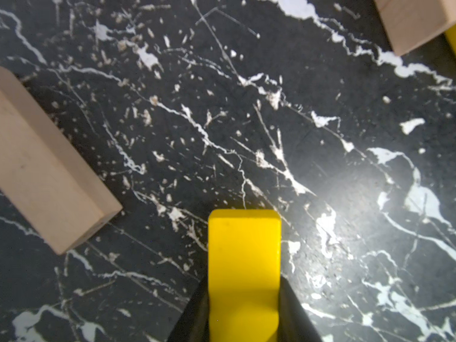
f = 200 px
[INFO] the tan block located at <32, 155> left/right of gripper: left
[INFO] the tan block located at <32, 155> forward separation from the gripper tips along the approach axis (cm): 0.9
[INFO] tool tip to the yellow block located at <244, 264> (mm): 25
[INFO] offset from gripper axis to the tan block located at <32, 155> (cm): left by 8.1 / up by 6.0
